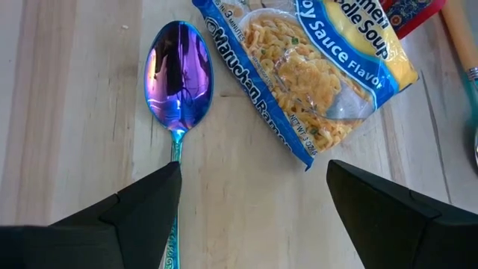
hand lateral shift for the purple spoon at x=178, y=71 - Left by 4.6cm.
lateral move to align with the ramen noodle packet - Right by 4.4cm.
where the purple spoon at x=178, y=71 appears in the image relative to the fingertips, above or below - Above.
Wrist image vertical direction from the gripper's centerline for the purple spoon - Up.
